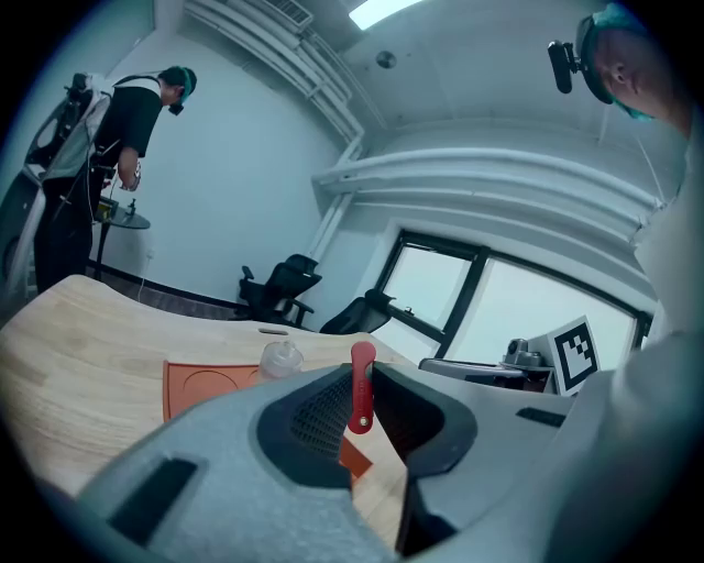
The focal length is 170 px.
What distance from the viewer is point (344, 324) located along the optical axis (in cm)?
137.8

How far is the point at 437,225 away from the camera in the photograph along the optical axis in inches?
55.33

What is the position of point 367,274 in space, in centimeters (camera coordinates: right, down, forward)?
(12.0, -7.6, 171.8)

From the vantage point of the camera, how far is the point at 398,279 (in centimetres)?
179.5

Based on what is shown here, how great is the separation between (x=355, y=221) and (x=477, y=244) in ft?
4.532

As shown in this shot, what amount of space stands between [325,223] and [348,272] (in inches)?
28.03

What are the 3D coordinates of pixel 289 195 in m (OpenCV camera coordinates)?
(-0.836, -1.091, 1.874)

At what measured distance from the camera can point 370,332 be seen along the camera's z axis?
122.9 cm

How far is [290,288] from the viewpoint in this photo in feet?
5.029

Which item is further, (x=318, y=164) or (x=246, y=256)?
(x=318, y=164)

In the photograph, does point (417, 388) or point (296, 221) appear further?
point (296, 221)

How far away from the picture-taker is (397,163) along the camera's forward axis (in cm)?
113.3

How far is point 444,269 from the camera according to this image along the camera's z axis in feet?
4.957

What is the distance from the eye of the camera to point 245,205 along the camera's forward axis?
61.57 inches

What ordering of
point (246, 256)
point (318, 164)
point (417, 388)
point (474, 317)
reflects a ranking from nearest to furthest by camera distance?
1. point (417, 388)
2. point (474, 317)
3. point (246, 256)
4. point (318, 164)

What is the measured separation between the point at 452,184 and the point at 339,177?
1399 mm

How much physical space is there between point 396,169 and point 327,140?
1.325m
